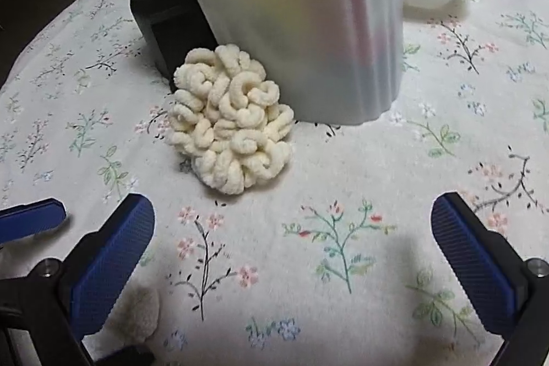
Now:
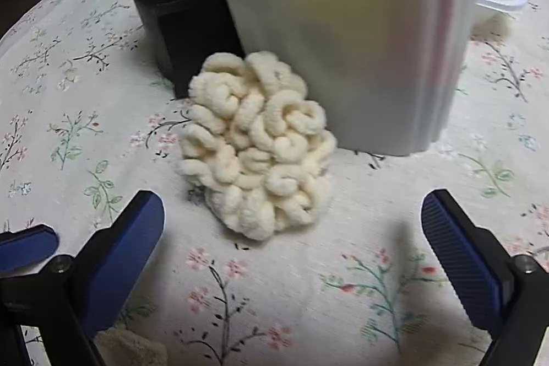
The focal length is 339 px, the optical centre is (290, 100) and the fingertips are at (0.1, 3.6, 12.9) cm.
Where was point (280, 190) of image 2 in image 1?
[242, 148]
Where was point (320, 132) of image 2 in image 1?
[276, 104]
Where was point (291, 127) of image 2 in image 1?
[251, 101]
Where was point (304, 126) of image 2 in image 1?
[260, 98]
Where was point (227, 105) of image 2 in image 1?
[201, 87]
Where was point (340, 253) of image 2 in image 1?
[299, 205]
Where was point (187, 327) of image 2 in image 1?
[175, 271]
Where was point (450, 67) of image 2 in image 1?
[378, 46]
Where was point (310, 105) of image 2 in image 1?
[267, 83]
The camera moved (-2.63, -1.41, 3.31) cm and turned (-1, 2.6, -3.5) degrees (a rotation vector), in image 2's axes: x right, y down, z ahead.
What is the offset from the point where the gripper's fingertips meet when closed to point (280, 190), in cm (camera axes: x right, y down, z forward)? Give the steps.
Same point in image 1: (242, 148)
Lens distortion: small
Without the rotation = (242, 148) rotated by (1, -2.6, 3.5) degrees = (224, 139)
Disparity in x = 224 − 280 = -56 px
Pixels from centre = 224 − 290 = -66 px
Depth = (focal length × move right − pixels from centre × move ahead) / disparity = (339 × (-2.63) − (-66) × 3.31) / (-56) = (-891.57 − (-218.46)) / (-56) = -673.11 / (-56) = 12.0 cm
Right of the camera = (x − centre x) × depth / focal length = (280 − 290) × 12.0 / 339 = -0.4 cm
Down from the camera = (y − centre y) × depth / focal length = (190 − 100) × 12.0 / 339 = 3.2 cm
From the fingertips = (right, down, depth) − fingertips = (-0.4, 3.2, 12.0) − (0.1, 3.6, 12.9) = (-0.5, -0.4, -0.9) cm
Between the fingers? yes
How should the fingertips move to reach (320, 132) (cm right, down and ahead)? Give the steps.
Same point in image 1: (276, 104)
Lens distortion: small
Without the rotation = (276, 104) rotated by (1, -2.6, 3.5) degrees = (261, 97)
Disparity in x = 261 − 320 = -59 px
Pixels from centre = 261 − 290 = -29 px
Depth = (focal length × move right − pixels from centre × move ahead) / disparity = (339 × (-2.63) − (-29) × 3.31) / (-59) = (-891.57 − (-95.99)) / (-59) = -795.58 / (-59) = 13.5 cm
Right of the camera = (x − centre x) × depth / focal length = (320 − 290) × 13.5 / 339 = 1.2 cm
Down from the camera = (y − centre y) × depth / focal length = (132 − 100) × 13.5 / 339 = 1.3 cm
From the fingertips = (right, down, depth) − fingertips = (1.2, 1.3, 13.5) − (0.1, 3.6, 12.9) = (1.1, -2.3, 0.6) cm
Between the fingers? no
